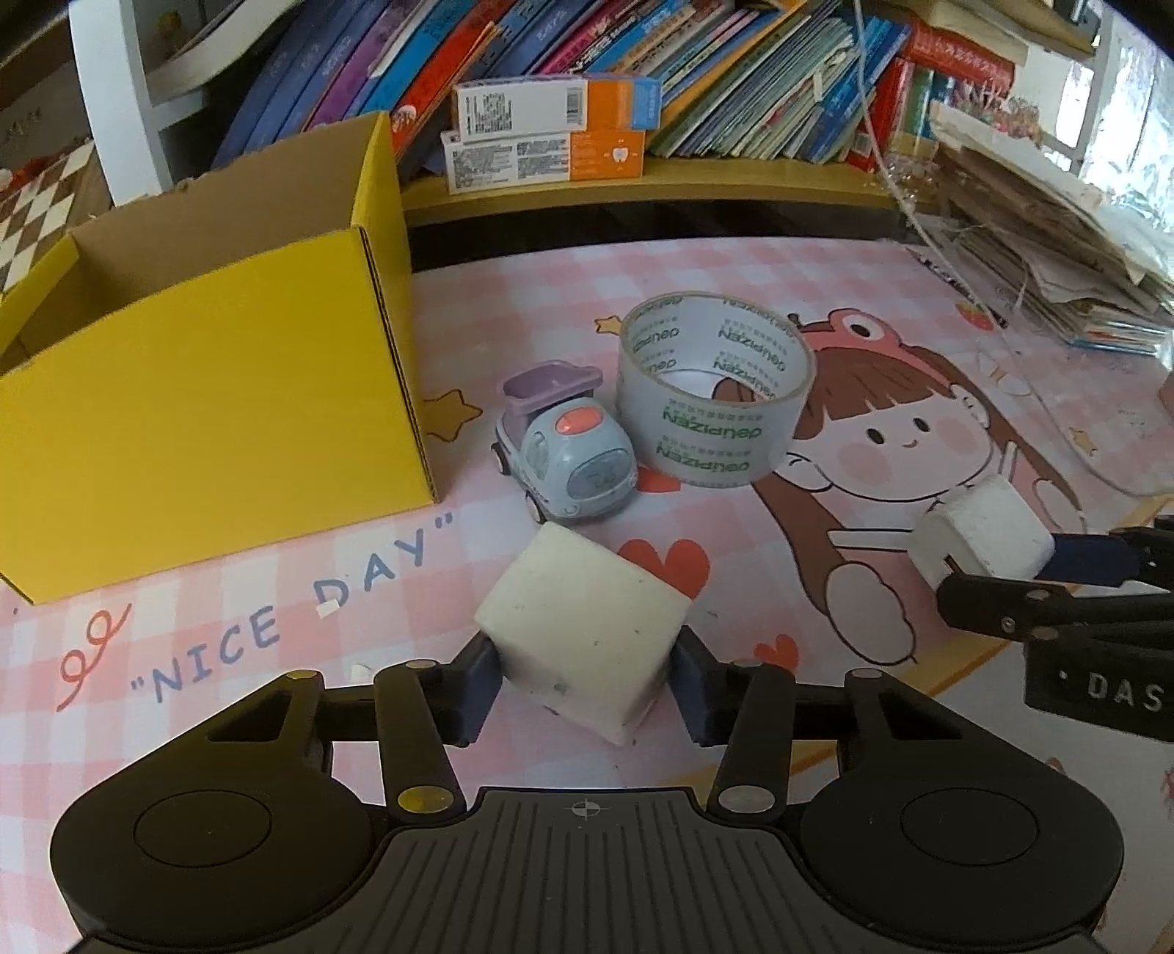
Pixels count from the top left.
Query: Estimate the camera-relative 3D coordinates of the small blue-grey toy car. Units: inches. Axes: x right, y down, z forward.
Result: (-0.4, -0.8, 7.2)
